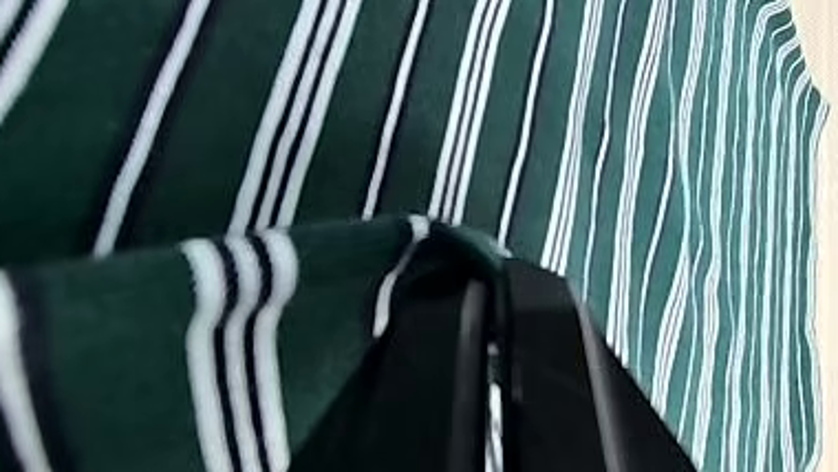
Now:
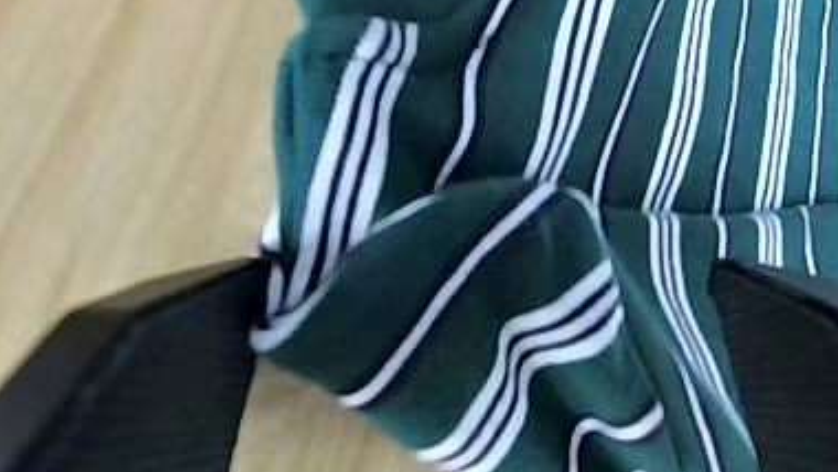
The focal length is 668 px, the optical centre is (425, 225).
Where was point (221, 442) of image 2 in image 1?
on the gripper
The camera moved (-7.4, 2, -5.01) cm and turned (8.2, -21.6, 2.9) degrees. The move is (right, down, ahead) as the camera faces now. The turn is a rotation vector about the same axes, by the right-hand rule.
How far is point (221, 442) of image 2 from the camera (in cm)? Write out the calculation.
Match in image 1: it moves with the camera, so can't triangulate
Depth ≈ 8.3 cm
